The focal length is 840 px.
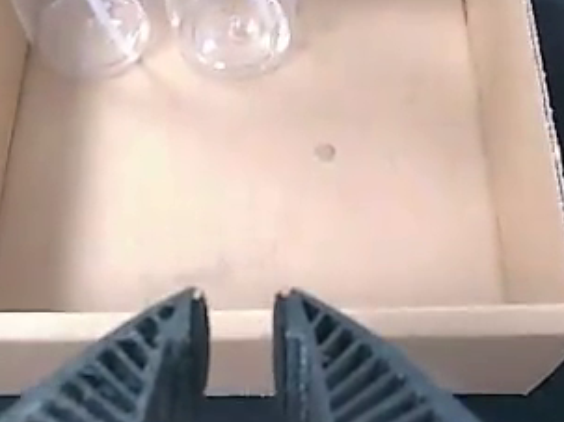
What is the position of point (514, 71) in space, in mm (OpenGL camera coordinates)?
(66, 40, -240)

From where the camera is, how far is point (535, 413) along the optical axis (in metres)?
0.236

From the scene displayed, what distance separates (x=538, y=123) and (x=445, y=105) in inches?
2.07

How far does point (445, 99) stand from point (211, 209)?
0.276 ft

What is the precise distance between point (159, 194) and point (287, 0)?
0.242 ft

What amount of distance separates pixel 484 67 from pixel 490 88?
1.0 cm

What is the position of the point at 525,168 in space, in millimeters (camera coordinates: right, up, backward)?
(66, 12, -230)

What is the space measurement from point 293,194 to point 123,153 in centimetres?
5.6

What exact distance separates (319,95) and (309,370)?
172 millimetres

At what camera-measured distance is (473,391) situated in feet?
0.782

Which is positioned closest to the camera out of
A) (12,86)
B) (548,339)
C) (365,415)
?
(365,415)

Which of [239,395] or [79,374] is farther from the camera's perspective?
[239,395]

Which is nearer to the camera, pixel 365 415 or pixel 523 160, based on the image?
pixel 365 415

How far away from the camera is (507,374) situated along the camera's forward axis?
0.226m

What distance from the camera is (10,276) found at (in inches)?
9.88

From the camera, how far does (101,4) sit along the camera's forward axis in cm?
26.6

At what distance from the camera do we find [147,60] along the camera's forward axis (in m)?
0.282

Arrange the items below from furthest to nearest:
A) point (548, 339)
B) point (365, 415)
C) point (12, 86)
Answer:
point (12, 86), point (548, 339), point (365, 415)

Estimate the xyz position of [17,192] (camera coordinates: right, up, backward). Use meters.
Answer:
(-0.082, 0.006, -0.263)

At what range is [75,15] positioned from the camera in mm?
265

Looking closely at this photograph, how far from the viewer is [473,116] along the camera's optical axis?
0.881ft

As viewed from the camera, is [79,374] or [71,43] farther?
[71,43]

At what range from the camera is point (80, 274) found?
0.251 m
